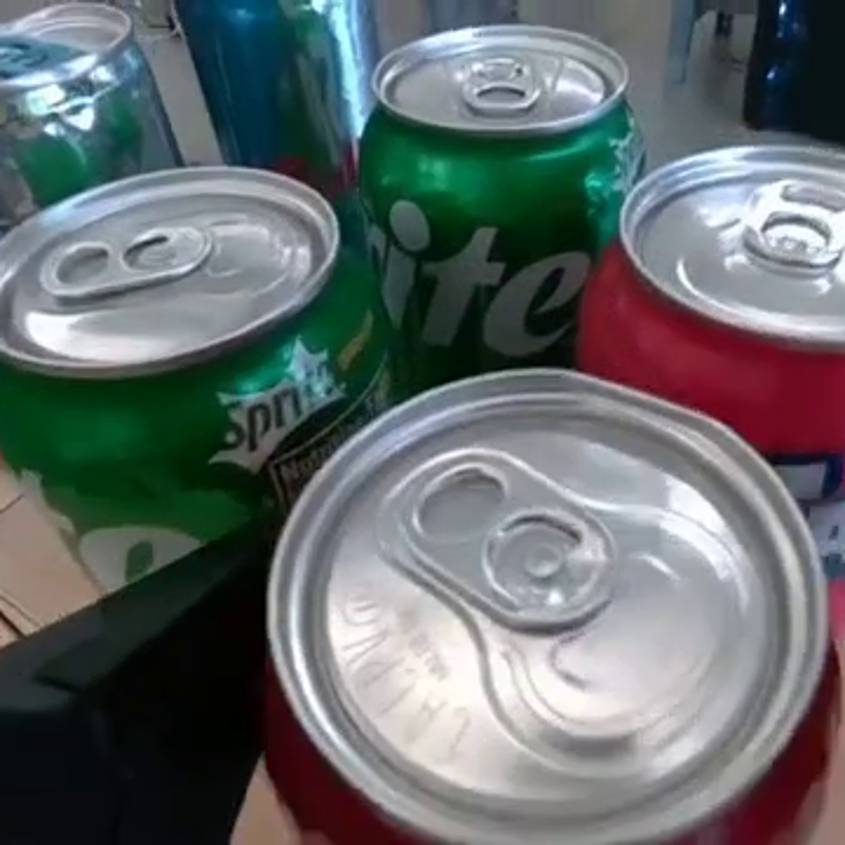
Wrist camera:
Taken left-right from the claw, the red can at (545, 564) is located 0.7 cm to the left.
